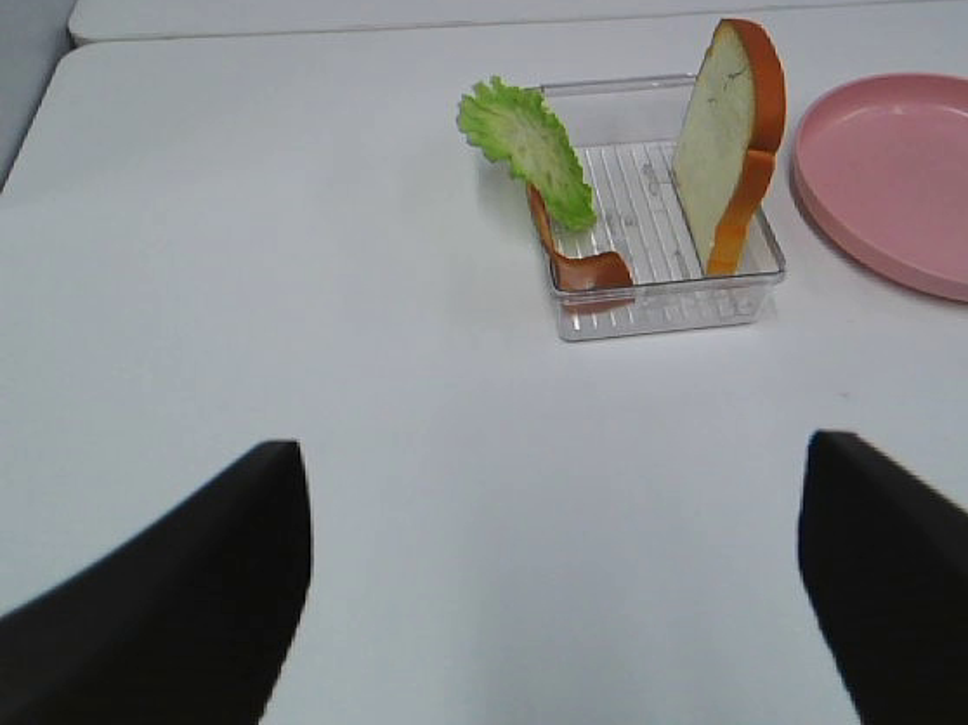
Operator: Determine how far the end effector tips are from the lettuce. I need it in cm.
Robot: 43.7
